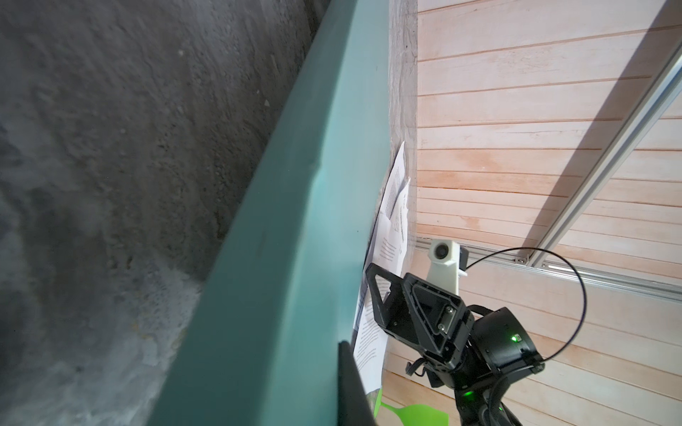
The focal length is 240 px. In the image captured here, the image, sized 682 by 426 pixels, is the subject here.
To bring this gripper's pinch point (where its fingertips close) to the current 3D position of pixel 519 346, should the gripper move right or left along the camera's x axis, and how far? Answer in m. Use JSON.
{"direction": "right", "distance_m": 0.222}

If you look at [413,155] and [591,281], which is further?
[591,281]

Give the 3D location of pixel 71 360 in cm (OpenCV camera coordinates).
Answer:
(-8.0, 4.0, 7.2)

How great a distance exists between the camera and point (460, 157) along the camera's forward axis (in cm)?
62.7

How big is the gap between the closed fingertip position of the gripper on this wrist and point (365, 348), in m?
0.33

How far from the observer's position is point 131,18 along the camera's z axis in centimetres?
7.3

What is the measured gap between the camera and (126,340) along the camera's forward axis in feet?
0.28

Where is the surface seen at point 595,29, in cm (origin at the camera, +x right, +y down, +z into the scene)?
(40.9, -27.7, 37.6)

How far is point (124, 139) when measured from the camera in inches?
2.97

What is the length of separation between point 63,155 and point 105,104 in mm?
18

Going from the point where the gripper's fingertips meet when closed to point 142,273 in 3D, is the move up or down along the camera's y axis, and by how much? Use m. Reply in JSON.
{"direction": "up", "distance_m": 0.032}

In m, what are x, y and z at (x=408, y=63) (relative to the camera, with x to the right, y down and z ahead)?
(0.114, -0.225, 0.371)

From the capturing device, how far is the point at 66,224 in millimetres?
67

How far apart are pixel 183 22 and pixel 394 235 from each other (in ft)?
1.36

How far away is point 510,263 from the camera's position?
81.4 centimetres

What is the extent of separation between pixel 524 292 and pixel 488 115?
1.889ft

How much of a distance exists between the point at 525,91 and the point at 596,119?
14.3 centimetres

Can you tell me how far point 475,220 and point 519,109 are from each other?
368 mm

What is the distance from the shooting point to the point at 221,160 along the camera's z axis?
0.351 ft

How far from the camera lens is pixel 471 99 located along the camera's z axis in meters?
0.51

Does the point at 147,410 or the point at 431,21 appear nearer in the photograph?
the point at 147,410

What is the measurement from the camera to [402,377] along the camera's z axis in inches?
29.35

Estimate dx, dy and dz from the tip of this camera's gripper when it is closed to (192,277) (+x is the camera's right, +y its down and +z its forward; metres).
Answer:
(-0.060, -0.027, 0.008)

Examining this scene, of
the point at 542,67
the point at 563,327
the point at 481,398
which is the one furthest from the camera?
the point at 563,327

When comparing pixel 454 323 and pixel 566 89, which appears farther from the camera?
pixel 566 89

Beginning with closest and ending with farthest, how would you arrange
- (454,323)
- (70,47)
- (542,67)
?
(70,47)
(454,323)
(542,67)

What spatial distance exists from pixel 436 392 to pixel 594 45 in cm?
81.7
